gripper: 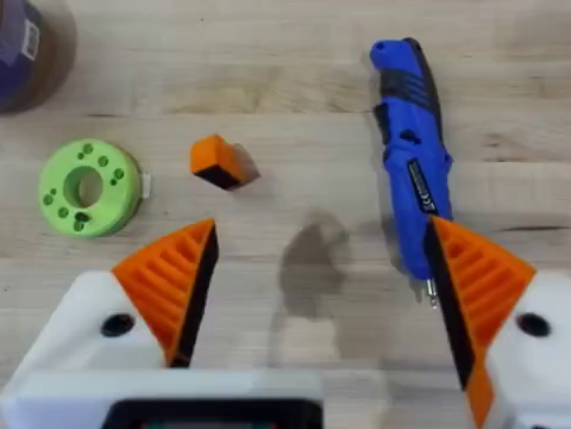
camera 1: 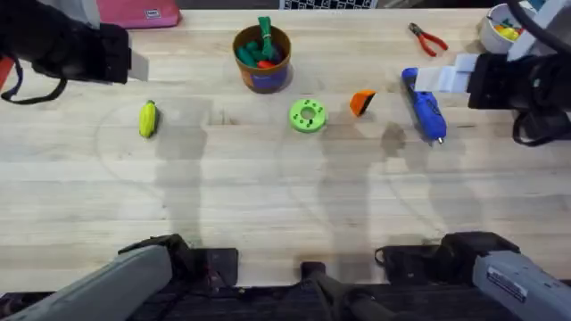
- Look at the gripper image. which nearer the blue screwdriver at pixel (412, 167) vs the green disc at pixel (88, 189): blue screwdriver
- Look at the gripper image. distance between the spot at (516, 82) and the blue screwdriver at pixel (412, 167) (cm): 14
